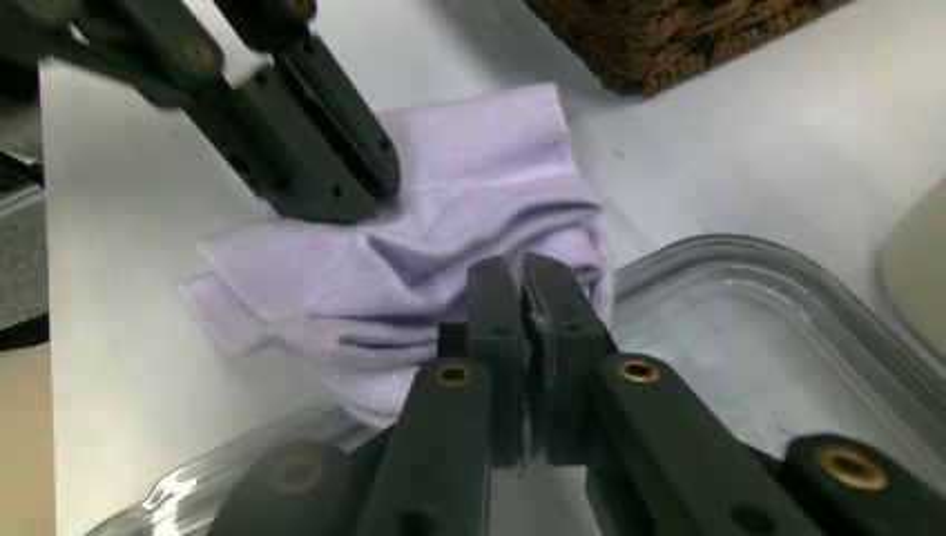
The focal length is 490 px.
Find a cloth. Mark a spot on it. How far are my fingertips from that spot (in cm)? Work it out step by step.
Where the fingertips would meet: at (510, 295), depth ≈ 11.2 cm
Cloth: at (342, 293), depth ≈ 9.6 cm
Ahead = object depth − fingertip depth = 9.6 − 11.2 = -1.6 cm
Right of the fingertips ≈ -3.4 cm
Down from the fingertips ≈ -0.1 cm
Distance = √(ahead² + right² + down²) = √((-1.6)² + (-3.4)² + (-0.1)²) = 3.8 cm
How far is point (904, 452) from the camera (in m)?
0.10
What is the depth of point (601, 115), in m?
0.16
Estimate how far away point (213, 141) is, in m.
0.10
